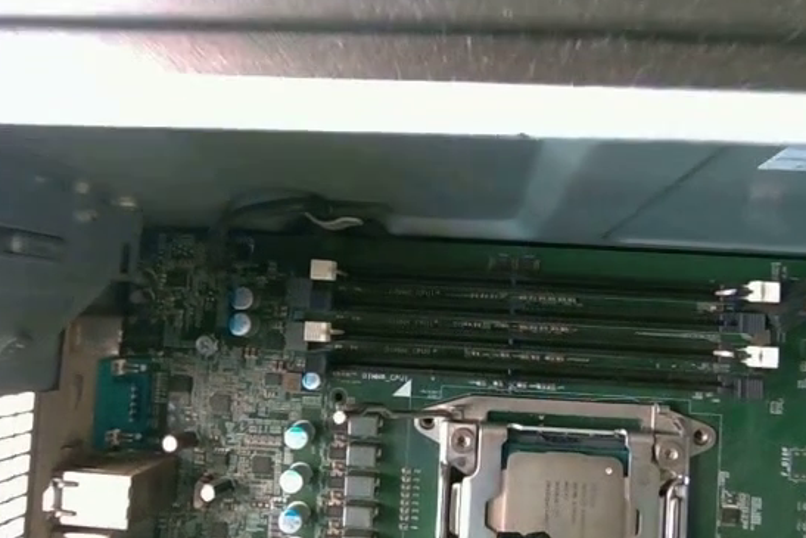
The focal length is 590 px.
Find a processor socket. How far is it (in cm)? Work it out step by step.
Pixel: (591, 473)
Edges: (437, 501), (686, 514)
Size in the image = √((686 − 437)² + (514 − 501)²) = 249 px
Real size ≈ 8.2 cm
Depth = focal length × real size ÷ size in the image = 590 × 8.2 ÷ 249 = 19.4 cm
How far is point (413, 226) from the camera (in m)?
0.205
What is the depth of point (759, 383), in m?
0.179
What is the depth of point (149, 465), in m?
0.195
